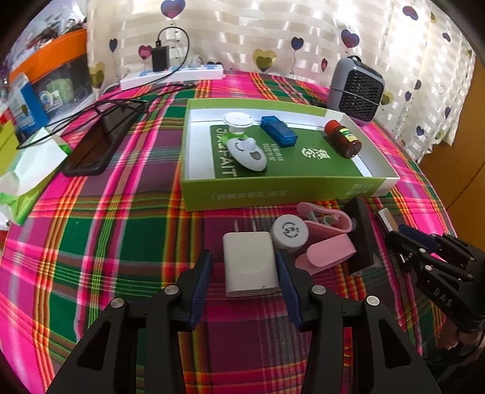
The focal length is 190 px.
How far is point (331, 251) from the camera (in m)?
0.116
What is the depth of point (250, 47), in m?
0.372
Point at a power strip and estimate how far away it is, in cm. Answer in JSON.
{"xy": [173, 76], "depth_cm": 32.9}
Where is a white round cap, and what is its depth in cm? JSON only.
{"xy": [289, 232], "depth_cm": 12.6}
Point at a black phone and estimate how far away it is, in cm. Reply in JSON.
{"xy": [97, 145], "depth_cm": 17.3}
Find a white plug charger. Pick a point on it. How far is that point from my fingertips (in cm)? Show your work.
Where the fingertips would meet: at (241, 254), depth ≈ 13.1 cm
White plug charger: at (250, 268), depth ≈ 10.6 cm
Forward = object depth - fingertip depth = 10.6 - 13.1 = -2.5 cm
Right of the fingertips ≈ 0.5 cm
Down from the fingertips ≈ 0.2 cm
Total distance = √(forward² + right² + down²) = √((-2.5)² + 0.5² + 0.2²) = 2.6 cm
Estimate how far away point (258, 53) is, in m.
0.390
